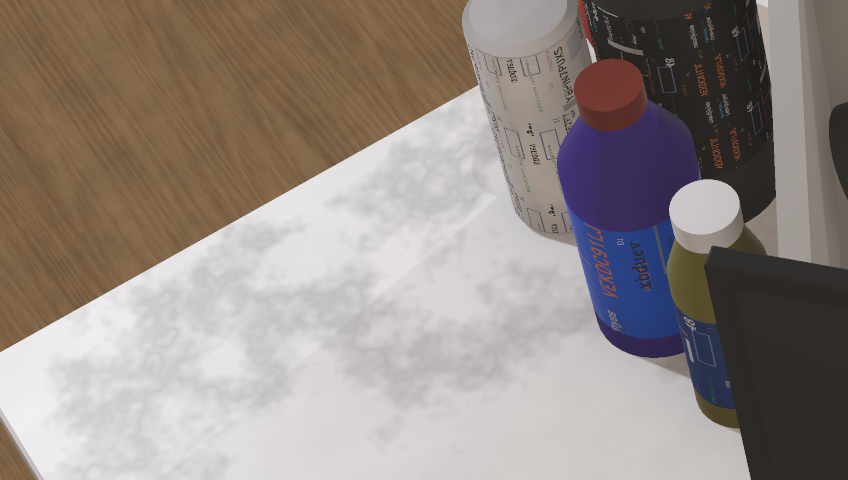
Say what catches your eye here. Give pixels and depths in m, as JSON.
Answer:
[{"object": "bottle", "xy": [626, 204], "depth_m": 1.433}]

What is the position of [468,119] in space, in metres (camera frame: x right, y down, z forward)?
(0.022, -0.059, 1.632)

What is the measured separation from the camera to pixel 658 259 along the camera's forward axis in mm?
1462

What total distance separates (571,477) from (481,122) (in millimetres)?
223

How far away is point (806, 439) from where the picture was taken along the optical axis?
1.046 meters

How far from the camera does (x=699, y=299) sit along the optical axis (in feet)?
4.638

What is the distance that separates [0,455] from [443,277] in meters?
1.057

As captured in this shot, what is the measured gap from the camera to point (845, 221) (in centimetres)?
154.0

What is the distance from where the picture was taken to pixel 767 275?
985mm

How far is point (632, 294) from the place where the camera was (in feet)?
4.859

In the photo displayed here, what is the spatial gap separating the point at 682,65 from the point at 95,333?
12.81 inches

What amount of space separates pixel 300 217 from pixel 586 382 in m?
0.183

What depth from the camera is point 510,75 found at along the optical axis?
148.3 cm

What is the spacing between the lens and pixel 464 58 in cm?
272.7

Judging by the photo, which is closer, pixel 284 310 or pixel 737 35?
pixel 737 35

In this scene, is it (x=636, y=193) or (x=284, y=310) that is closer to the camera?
(x=636, y=193)

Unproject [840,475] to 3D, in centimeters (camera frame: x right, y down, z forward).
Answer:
(13.3, 7.5, 105.5)

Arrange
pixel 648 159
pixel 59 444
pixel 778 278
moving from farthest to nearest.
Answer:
pixel 59 444 → pixel 648 159 → pixel 778 278
